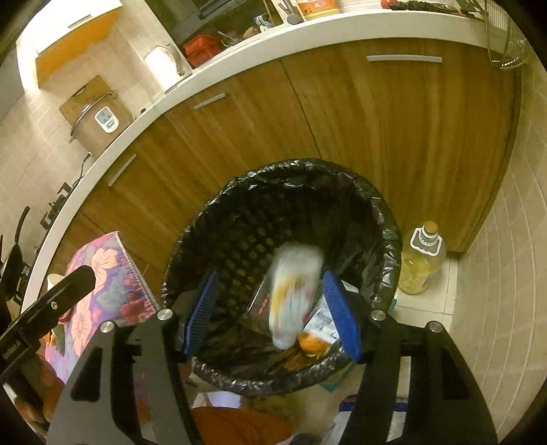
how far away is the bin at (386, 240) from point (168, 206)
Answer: About 76.6 cm.
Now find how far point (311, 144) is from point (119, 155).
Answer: About 60.3 cm.
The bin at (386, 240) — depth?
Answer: About 14.9 cm.
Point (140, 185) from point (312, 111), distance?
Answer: About 59.8 cm.
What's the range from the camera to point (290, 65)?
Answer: About 33.8 cm.
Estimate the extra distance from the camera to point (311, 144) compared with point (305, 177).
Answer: About 25.5 cm.
